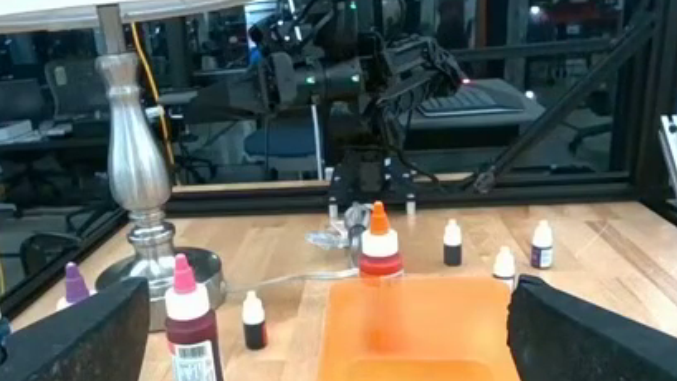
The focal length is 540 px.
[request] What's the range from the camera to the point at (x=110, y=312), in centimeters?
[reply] About 8.2 cm
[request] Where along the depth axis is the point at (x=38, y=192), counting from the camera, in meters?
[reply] About 3.220 m
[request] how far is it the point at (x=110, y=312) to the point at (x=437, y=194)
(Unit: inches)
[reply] About 28.3 in
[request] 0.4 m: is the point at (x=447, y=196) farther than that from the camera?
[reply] Yes
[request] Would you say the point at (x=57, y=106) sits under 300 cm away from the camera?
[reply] Yes
